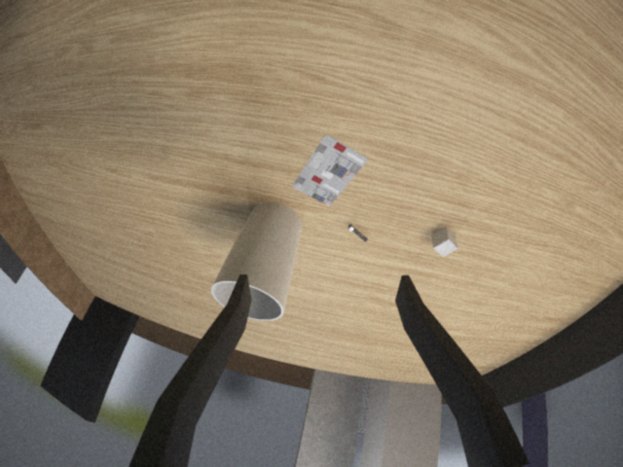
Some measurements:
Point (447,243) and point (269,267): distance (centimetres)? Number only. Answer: 22.2
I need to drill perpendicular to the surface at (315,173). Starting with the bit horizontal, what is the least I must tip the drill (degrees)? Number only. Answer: 90
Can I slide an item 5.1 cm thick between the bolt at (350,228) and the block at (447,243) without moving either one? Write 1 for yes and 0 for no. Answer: 1
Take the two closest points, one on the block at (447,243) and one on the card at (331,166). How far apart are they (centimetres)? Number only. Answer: 13.7
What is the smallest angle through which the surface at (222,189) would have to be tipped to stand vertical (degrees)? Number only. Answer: 90
